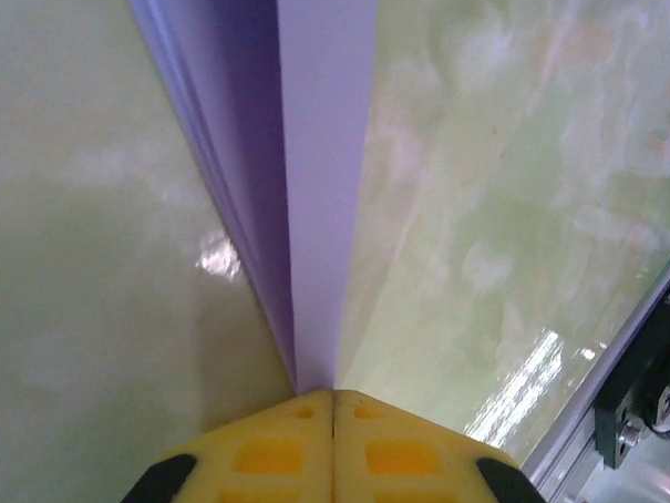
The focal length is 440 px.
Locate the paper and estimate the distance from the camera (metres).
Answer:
[318, 150], 0.076 metres

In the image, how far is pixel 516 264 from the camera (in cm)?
13.2

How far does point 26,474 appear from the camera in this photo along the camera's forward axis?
6.0cm

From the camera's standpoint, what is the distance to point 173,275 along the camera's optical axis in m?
0.065

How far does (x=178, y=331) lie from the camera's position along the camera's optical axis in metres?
0.069

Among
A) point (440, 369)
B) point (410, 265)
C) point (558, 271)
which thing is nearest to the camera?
point (410, 265)

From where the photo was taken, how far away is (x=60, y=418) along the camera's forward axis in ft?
0.198

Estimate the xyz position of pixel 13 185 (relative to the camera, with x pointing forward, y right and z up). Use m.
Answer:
(0.050, -0.038, 0.008)

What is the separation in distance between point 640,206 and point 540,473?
12.7 cm

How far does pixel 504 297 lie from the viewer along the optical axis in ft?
0.436

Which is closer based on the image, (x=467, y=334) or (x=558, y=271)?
(x=467, y=334)

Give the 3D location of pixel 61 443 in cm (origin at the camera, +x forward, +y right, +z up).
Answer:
(6.2, -3.9, -2.8)

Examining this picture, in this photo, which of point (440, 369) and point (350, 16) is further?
point (440, 369)

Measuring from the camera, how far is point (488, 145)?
0.107m

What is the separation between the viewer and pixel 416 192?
0.095 metres

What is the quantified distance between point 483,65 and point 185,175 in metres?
0.072

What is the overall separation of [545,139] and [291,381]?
0.317 ft
